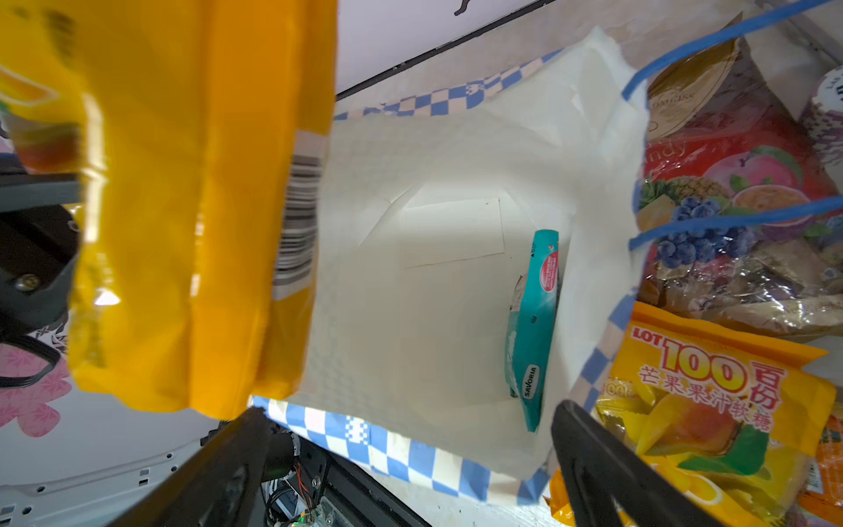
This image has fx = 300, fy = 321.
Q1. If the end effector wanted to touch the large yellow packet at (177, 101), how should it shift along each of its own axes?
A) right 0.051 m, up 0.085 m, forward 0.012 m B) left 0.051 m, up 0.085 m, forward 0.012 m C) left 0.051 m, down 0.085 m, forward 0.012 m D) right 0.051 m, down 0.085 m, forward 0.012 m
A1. B) left 0.051 m, up 0.085 m, forward 0.012 m

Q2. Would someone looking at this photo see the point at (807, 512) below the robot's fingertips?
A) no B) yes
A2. B) yes

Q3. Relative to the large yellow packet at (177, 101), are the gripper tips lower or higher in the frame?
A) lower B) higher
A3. A) lower

